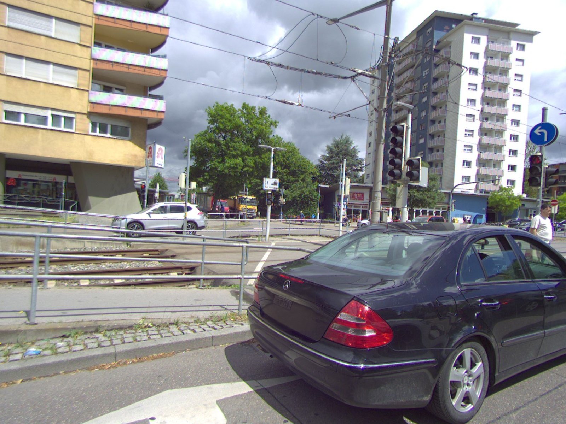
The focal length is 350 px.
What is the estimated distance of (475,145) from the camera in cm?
6706

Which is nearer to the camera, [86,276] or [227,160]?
[86,276]

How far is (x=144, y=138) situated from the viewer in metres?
24.3

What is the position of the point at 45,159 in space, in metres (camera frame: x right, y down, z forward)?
(-17.42, -3.68, 24.85)

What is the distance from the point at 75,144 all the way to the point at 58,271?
1810 centimetres

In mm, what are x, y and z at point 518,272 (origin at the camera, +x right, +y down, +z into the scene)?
(2148, 532, 3276)

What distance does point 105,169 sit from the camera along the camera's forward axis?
24257 mm

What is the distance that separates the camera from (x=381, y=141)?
1394 centimetres

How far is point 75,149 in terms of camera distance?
72.9 ft

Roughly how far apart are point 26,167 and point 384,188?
2011 inches

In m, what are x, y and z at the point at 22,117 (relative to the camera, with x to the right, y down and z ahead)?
(-16.14, -5.62, 20.91)

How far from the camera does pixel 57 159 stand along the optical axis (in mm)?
24480

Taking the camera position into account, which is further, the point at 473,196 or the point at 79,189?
the point at 473,196

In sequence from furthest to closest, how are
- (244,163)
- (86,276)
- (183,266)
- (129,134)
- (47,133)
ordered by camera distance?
(244,163) > (129,134) > (47,133) > (183,266) > (86,276)

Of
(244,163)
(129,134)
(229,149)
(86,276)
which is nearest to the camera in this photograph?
(86,276)

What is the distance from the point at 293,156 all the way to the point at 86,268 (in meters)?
58.8

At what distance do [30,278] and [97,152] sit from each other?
1804 cm

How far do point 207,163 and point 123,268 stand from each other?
24351 mm

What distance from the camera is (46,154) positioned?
70.7 feet

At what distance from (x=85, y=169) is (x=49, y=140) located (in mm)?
2865

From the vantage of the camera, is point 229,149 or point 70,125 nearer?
point 70,125

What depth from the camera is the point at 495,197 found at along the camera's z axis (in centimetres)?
4761

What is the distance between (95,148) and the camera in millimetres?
22770
